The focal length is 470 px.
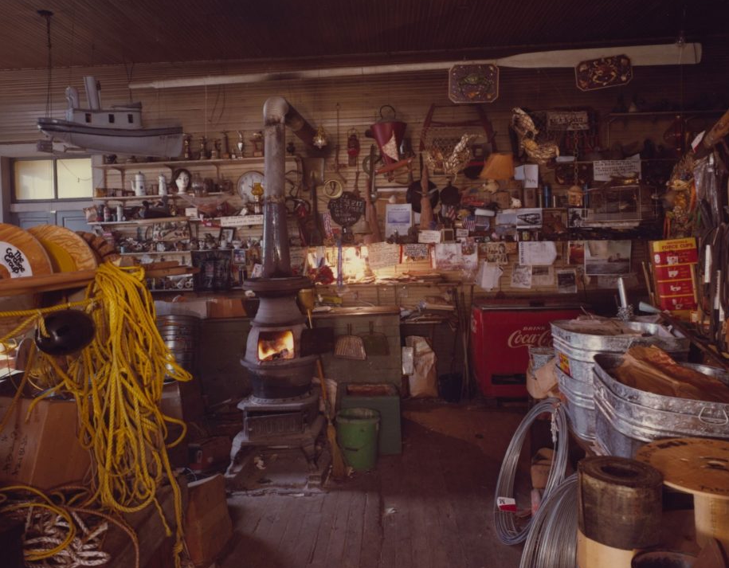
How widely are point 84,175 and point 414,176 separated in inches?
213

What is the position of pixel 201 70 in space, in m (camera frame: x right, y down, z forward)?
(-2.53, -3.33, 7.28)

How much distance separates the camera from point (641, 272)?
686cm

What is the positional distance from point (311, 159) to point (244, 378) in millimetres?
3414

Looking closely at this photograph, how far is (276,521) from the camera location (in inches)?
151

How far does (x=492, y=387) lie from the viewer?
622 centimetres

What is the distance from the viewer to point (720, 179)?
286 centimetres

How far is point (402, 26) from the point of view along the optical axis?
6.29m

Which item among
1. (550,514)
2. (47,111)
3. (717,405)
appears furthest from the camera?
(47,111)

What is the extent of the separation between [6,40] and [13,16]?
81 centimetres

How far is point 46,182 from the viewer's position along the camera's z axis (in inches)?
307

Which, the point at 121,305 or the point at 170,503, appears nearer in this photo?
the point at 121,305

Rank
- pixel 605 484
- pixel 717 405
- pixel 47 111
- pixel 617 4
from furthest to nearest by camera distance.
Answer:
pixel 47 111 > pixel 617 4 > pixel 717 405 > pixel 605 484

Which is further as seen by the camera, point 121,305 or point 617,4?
point 617,4

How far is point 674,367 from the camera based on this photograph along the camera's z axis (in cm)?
250

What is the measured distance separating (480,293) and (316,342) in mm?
3103

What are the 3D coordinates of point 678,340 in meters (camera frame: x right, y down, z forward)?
(1.90, 0.34, 2.80)

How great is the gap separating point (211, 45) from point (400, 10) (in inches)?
110

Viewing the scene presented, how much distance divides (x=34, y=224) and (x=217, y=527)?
22.6ft

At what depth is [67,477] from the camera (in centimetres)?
235

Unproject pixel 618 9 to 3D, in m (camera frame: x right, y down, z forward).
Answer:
(3.22, -3.48, 5.87)

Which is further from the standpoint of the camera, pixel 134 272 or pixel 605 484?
pixel 134 272

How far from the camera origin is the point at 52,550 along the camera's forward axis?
6.41 ft
